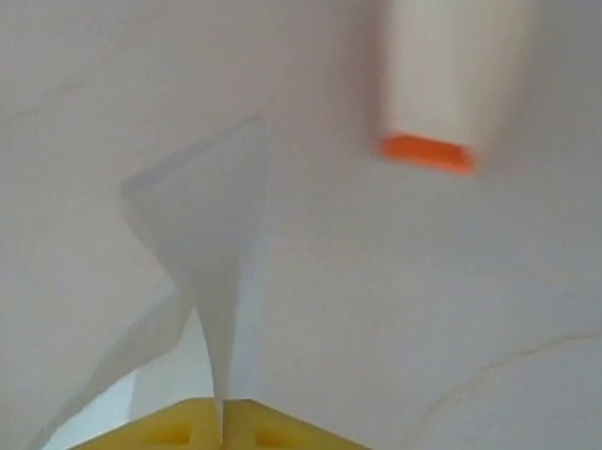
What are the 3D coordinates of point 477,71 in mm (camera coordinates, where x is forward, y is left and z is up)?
(408, -97, 86)

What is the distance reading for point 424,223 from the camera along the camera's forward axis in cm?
38.4

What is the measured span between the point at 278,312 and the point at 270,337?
1.3 cm

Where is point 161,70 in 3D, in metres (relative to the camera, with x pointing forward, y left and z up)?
(0.390, 0.078, 0.086)

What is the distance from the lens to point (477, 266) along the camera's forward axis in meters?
0.38

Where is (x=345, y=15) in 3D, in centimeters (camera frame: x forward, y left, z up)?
(40.9, -2.5, 12.0)

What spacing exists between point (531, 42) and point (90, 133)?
253 mm

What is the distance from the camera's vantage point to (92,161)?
373mm

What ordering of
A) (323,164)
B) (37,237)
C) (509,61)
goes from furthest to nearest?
(509,61)
(323,164)
(37,237)

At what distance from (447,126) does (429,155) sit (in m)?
0.02

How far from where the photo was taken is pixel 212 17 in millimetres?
400

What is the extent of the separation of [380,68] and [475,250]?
0.366 feet

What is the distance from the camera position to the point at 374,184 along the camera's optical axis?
0.39 meters

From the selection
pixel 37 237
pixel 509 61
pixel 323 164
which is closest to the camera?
pixel 37 237

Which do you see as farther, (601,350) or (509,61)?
(509,61)

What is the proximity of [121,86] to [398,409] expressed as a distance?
221mm

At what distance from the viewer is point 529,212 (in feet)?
1.28

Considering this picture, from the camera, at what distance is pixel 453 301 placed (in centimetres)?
37.6

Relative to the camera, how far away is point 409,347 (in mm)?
368

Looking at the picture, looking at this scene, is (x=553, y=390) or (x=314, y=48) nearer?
(x=553, y=390)

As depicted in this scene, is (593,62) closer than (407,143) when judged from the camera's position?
No

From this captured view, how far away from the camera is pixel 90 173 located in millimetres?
372

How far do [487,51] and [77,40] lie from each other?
0.23 meters
